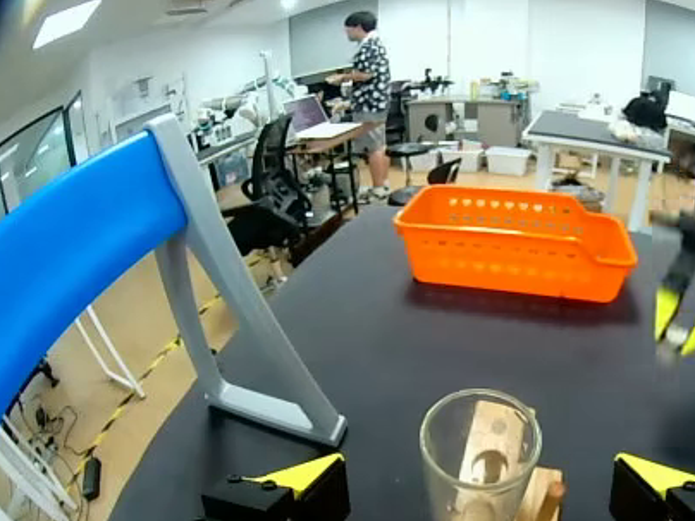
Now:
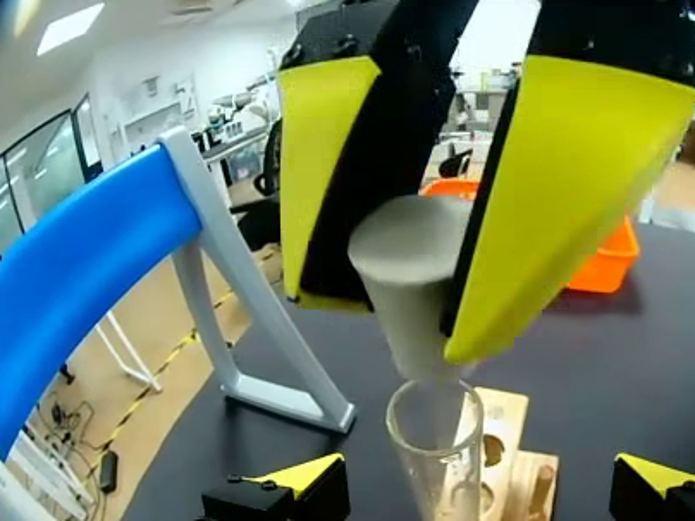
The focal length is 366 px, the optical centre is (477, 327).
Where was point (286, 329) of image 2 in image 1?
[275, 335]
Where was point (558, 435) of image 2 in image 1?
[560, 441]
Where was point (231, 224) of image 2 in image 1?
[220, 222]
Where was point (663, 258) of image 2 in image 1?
[657, 267]
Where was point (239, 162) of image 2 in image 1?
[228, 167]
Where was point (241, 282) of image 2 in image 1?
[229, 285]
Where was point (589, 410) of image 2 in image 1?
[590, 421]
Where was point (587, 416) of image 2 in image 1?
[588, 428]
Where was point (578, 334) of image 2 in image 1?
[576, 343]
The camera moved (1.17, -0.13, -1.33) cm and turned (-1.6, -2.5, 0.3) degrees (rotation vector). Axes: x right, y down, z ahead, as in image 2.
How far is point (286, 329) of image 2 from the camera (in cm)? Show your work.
Match in image 1: (275, 335)
Lens distortion: too large to triangulate
Estimated depth ≈ 24.2 cm
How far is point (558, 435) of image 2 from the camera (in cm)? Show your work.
Match in image 1: (560, 441)
Lens distortion: too large to triangulate
Estimated depth ≈ 29.9 cm
